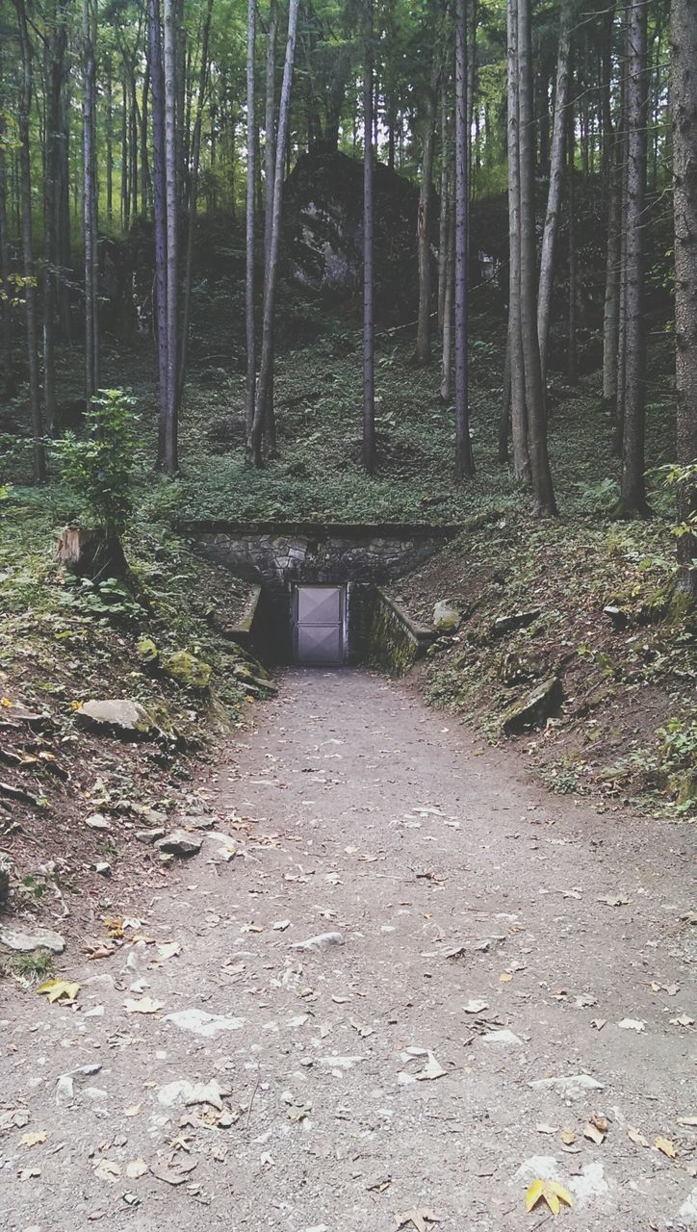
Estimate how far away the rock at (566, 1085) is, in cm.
224.0
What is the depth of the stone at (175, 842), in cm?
411.7
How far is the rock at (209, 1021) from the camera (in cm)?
258.4
